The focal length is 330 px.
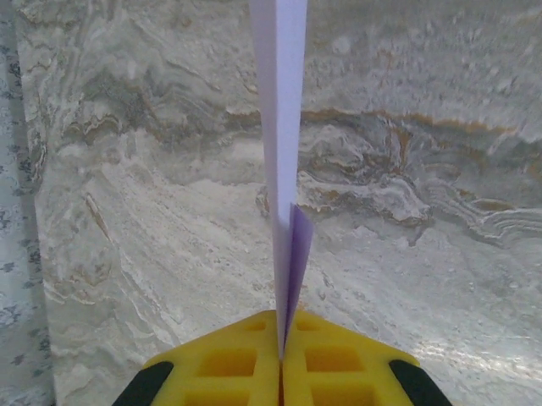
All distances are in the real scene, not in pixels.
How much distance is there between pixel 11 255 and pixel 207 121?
1.029 feet

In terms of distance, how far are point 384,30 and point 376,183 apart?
80 mm

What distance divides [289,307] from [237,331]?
0.016 metres

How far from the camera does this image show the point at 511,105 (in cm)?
15.0

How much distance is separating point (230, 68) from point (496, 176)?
169 millimetres

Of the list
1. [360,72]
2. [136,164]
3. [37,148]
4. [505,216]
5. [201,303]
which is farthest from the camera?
[37,148]

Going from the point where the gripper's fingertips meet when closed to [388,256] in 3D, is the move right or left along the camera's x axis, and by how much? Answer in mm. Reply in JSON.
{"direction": "right", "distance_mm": 61}

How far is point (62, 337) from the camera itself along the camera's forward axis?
0.370 meters

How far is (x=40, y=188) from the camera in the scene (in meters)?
0.361

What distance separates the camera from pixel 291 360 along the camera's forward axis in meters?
0.063

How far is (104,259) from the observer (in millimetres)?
315

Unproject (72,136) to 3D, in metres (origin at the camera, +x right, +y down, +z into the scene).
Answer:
(-0.198, -0.065, 0.321)

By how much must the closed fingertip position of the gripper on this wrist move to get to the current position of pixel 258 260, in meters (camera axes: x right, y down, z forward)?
(-0.013, 0.004, 0.134)

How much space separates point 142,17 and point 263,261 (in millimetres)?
211

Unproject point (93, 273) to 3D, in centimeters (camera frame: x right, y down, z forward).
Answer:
(-18.0, 7.0, 32.7)

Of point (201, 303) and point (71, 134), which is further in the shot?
point (71, 134)

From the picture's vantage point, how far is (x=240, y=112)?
0.222 m

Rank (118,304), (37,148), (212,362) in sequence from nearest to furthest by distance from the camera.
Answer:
(212,362) < (118,304) < (37,148)

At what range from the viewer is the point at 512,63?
0.148m

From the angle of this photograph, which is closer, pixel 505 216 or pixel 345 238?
pixel 505 216

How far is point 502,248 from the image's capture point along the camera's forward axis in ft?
0.515

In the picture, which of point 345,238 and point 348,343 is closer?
point 348,343

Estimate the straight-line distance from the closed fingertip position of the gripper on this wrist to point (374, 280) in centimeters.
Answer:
11.1

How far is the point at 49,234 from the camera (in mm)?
360

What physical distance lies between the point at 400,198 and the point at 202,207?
0.458ft

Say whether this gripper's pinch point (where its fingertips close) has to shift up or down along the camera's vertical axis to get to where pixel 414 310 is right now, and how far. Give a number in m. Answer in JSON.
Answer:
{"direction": "down", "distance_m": 0.023}

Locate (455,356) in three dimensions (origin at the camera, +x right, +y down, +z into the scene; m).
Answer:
(0.094, 0.080, 0.172)
